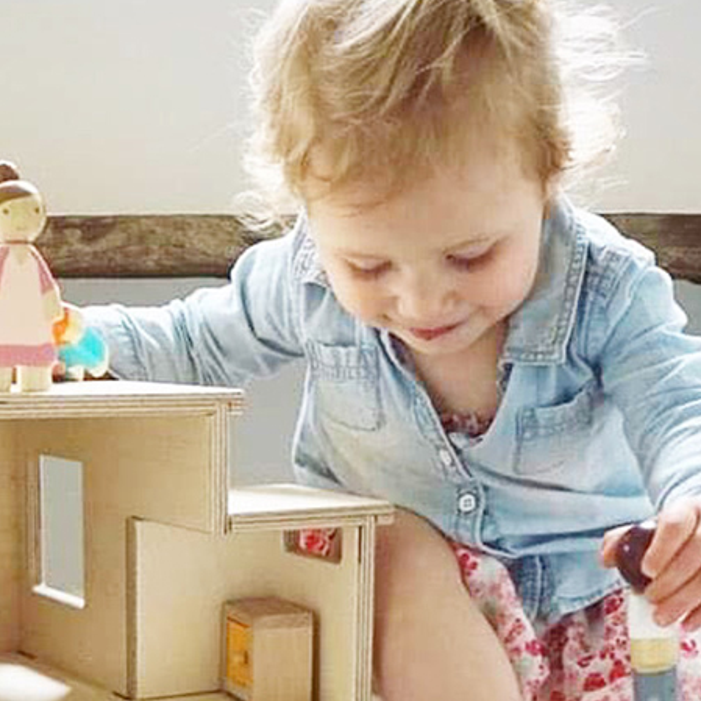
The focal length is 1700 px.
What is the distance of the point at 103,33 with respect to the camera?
4.79 ft

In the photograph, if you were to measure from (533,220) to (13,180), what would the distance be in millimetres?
280

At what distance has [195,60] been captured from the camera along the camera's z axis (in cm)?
145

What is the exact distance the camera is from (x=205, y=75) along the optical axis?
4.76ft

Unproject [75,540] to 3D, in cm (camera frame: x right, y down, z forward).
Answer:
(-25, 17, 151)

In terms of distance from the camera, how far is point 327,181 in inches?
35.4

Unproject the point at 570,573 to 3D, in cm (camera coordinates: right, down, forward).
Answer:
(13, 13, 103)

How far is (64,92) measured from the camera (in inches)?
57.8

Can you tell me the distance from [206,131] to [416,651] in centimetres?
66

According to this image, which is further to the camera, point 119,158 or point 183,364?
point 119,158

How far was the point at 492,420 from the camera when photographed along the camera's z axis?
1013 mm

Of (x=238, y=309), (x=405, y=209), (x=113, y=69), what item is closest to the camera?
(x=405, y=209)

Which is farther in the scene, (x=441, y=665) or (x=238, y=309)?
(x=238, y=309)

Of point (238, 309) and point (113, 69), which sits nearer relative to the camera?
point (238, 309)

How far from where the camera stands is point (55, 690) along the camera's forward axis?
92cm

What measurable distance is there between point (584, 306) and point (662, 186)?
0.48 metres

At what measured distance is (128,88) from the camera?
4.79 feet

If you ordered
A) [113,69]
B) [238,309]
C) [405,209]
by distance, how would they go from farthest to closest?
[113,69], [238,309], [405,209]

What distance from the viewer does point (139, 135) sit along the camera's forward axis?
57.5 inches

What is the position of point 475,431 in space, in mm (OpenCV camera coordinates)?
(75, 49, 1025)

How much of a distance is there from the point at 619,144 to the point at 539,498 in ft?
1.63

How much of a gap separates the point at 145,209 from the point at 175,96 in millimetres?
99

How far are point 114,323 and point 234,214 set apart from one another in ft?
0.63
